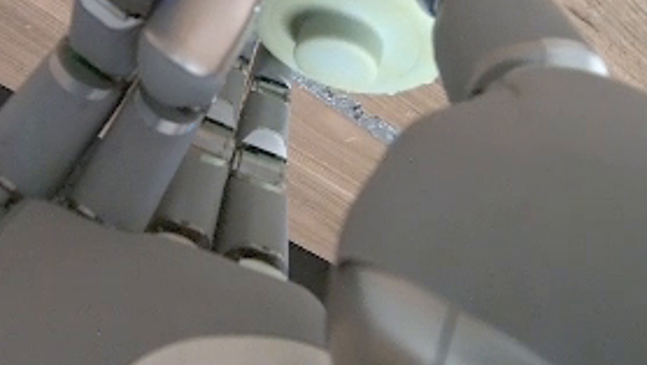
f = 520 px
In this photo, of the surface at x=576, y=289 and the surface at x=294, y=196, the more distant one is the surface at x=294, y=196.
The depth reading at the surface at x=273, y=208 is 128 mm.
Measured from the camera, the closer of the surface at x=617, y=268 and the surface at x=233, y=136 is the surface at x=617, y=268.
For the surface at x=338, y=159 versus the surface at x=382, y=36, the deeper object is the surface at x=338, y=159.
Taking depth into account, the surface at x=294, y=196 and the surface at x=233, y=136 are 342 mm apart.
